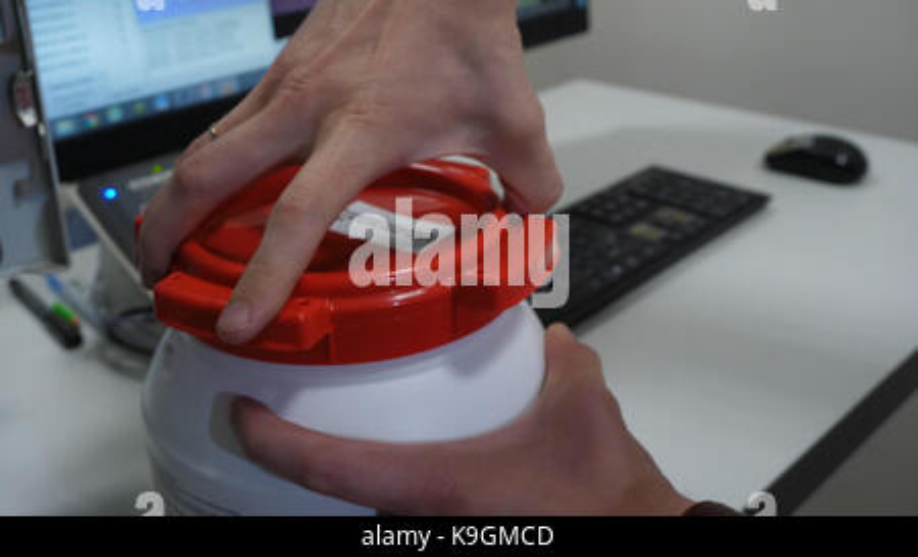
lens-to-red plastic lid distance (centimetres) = 53.0
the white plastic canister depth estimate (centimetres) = 53.2
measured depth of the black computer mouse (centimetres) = 104.9
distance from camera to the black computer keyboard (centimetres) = 91.2
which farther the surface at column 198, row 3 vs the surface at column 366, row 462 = surface at column 198, row 3
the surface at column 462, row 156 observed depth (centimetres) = 64.3
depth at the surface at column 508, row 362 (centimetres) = 57.3
